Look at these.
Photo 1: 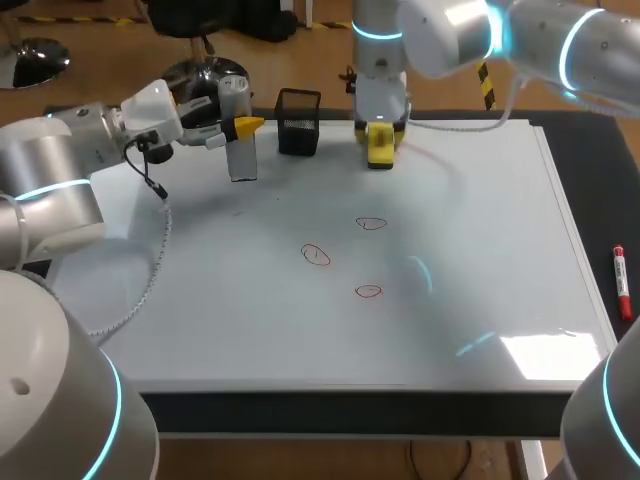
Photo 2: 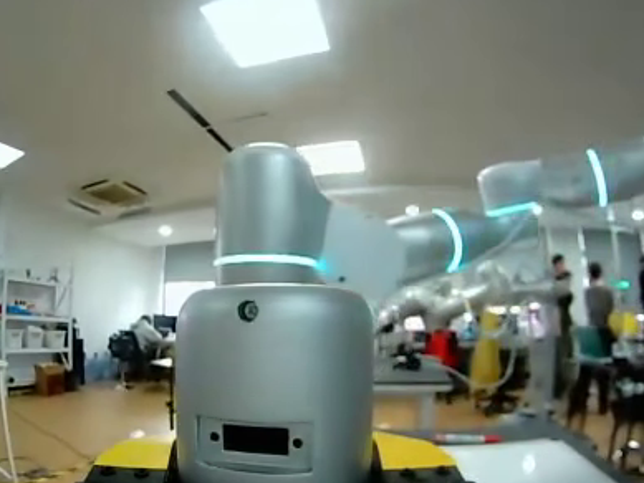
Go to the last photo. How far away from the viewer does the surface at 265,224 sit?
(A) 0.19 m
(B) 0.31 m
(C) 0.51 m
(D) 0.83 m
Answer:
B
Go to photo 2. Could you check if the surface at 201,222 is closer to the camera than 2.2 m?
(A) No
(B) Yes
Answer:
A
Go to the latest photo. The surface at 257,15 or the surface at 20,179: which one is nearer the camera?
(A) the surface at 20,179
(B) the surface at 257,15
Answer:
B
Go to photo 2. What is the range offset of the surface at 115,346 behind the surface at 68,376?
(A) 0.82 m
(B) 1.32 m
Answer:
A
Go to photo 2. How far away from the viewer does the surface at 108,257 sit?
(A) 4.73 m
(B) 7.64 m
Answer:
A
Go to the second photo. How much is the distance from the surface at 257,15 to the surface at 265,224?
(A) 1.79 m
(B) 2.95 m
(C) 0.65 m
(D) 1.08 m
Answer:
A
